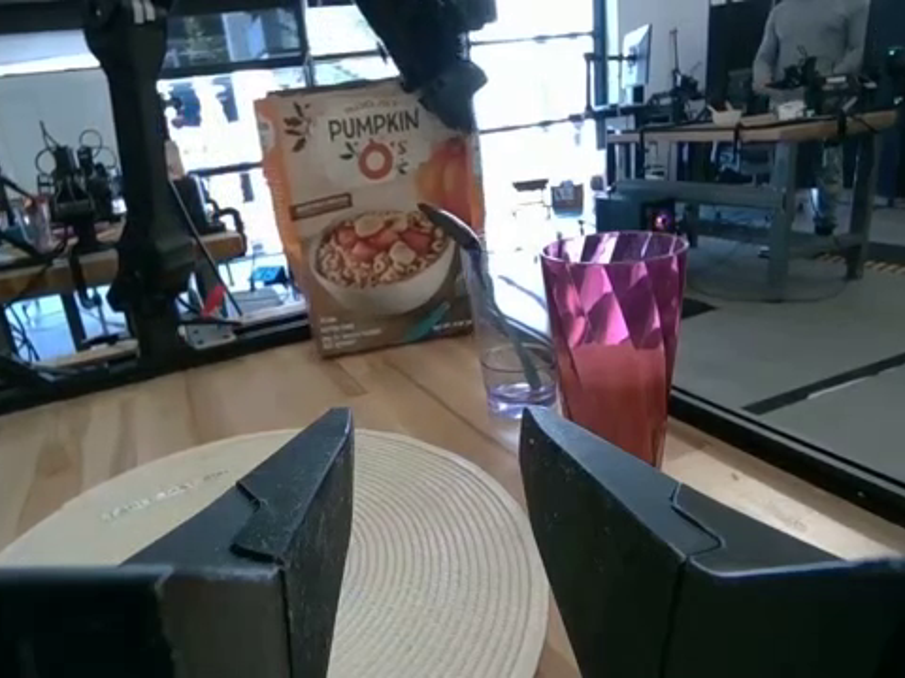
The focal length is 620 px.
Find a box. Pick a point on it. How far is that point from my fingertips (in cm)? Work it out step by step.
Where the fingertips would meet: pixel (453, 441), depth ~ 10.9 cm
Box: pixel (364, 157), depth ~ 65.2 cm
Ahead = object depth - fingertip depth = 65.2 - 10.9 = 54.3 cm
Right of the fingertips ~ -4.1 cm
Down from the fingertips ~ -20.9 cm
Total distance = sqrt(ahead**2 + right**2 + down**2) = sqrt(54.3**2 + (-4.1)**2 + (-20.9)**2) = 58.3 cm
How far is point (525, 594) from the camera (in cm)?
32.8
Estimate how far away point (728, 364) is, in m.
2.48
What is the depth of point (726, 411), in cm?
45.5
